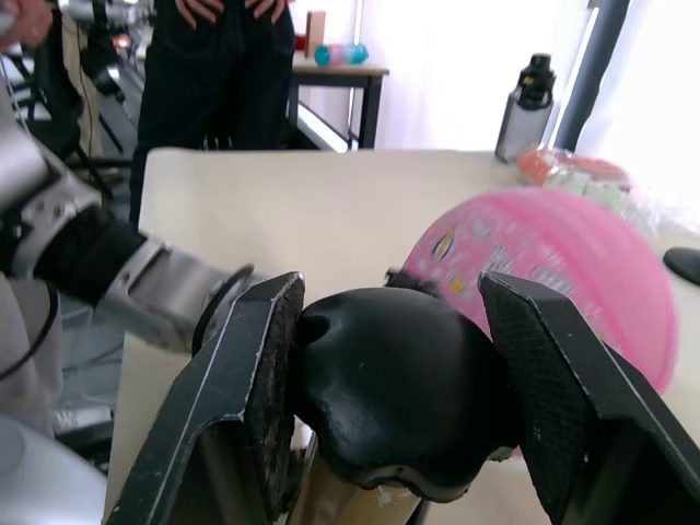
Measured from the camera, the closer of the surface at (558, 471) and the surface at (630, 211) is the surface at (558, 471).
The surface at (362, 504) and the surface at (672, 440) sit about 5.3 cm from each other.
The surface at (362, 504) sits 8.1 cm from the camera.
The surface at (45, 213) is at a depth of 24.9 cm.
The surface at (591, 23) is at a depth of 91.5 cm.
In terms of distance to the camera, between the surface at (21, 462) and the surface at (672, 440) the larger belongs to the surface at (21, 462).
